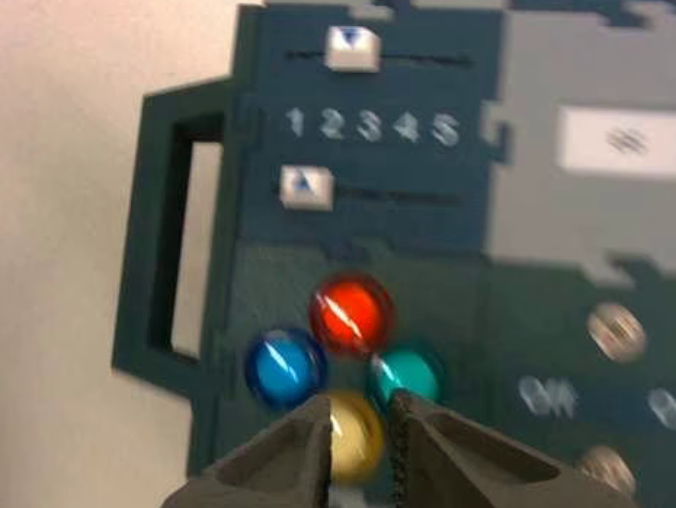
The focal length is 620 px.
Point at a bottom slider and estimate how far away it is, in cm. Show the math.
Pixel: (307, 187)
Edge pixels: (279, 186), (332, 189)
Span in pixels = √((332 - 279)² + (189 - 186)²) = 53 px
Physical span ≈ 2.0 cm
Distance from the camera = focal length × physical span / span in pixels = 620 × 2.0 / 53 = 23.4 cm
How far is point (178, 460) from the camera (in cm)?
33.8
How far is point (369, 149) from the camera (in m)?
0.249
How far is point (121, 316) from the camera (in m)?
0.258
